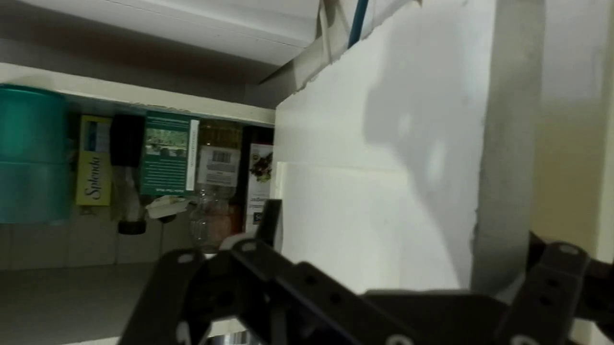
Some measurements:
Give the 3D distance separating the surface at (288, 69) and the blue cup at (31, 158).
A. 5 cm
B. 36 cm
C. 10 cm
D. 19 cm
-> B
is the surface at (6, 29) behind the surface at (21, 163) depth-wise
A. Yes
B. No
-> A
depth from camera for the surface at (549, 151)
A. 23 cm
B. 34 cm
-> A
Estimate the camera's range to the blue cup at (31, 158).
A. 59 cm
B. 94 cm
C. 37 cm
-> C
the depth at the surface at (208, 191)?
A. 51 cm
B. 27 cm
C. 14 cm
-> A
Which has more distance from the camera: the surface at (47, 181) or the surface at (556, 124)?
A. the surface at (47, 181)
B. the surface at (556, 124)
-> A
